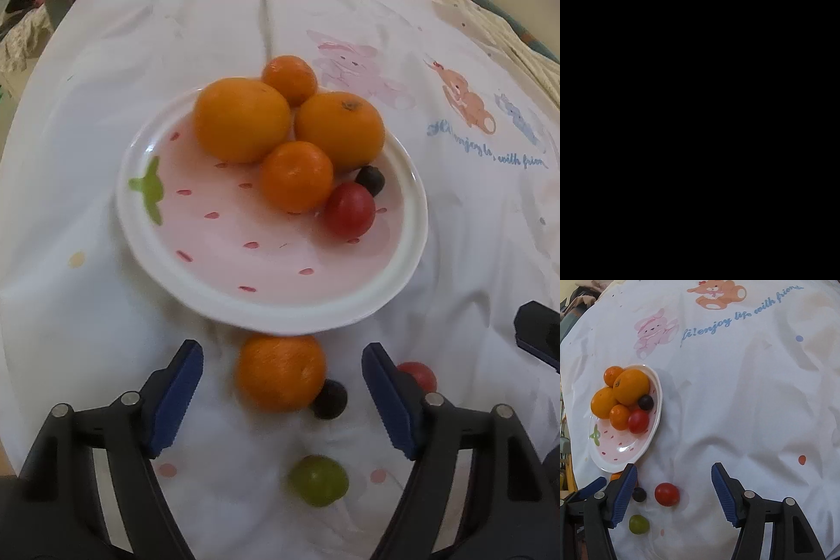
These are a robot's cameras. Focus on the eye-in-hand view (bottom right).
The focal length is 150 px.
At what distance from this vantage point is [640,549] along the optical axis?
153 mm

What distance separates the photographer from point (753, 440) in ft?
0.479

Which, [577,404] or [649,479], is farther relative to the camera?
[577,404]

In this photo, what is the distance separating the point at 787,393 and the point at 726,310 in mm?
168

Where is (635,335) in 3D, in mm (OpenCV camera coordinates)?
(-140, -202, 281)

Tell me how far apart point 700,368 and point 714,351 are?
3.2cm

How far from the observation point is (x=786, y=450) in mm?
126

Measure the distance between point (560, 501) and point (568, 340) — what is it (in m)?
0.597

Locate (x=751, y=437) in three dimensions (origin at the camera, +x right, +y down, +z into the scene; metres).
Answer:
(0.054, 0.017, 0.148)

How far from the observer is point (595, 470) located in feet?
0.740

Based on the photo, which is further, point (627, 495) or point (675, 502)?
point (675, 502)

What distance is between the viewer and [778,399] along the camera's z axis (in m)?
0.140

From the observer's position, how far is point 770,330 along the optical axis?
158 mm

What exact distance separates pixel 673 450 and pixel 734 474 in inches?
3.25

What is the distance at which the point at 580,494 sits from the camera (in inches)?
5.61

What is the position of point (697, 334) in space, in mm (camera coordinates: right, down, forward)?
(1, -129, 200)

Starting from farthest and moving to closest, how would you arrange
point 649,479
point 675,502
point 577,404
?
point 577,404
point 649,479
point 675,502

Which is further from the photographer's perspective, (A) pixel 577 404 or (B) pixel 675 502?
(A) pixel 577 404

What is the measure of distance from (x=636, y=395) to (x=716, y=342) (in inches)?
5.59

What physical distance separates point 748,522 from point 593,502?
83 mm

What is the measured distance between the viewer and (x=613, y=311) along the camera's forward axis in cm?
35.6

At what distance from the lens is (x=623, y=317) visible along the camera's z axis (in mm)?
319

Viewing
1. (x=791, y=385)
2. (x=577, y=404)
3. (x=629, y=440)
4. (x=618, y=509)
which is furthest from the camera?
(x=577, y=404)
